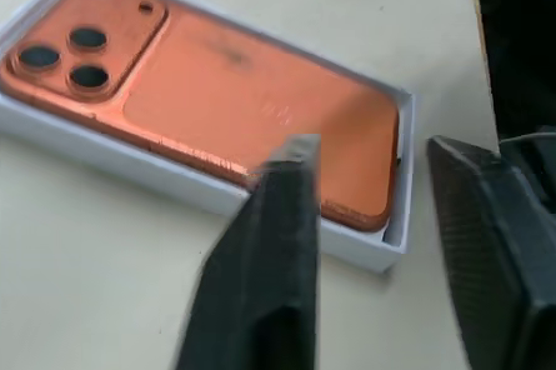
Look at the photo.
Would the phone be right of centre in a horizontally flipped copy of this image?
Yes

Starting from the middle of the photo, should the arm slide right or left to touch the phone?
Left

